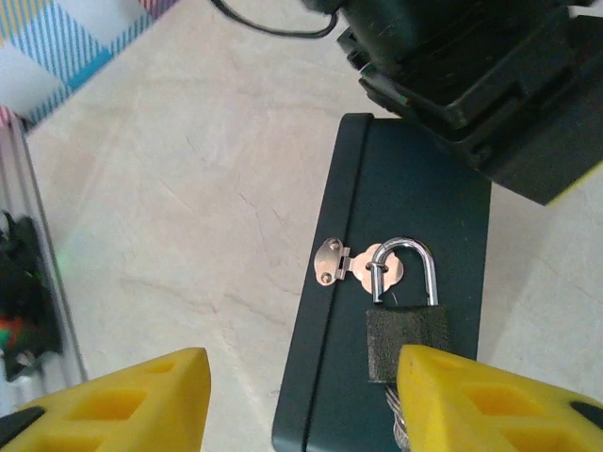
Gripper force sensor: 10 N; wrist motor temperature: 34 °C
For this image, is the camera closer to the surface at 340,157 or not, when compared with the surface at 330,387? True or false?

false

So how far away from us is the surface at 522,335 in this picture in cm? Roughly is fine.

24 cm, roughly.

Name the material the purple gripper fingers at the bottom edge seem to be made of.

The fingers are yellow, and look like plastic.

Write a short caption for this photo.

A robot gripper hovers over a dark box with a padlock and a metal hasp on a pale marbled surface.

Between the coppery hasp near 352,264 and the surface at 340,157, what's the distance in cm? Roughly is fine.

It comes to 6 cm.

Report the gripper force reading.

10 N

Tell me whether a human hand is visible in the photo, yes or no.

No, none is visible.

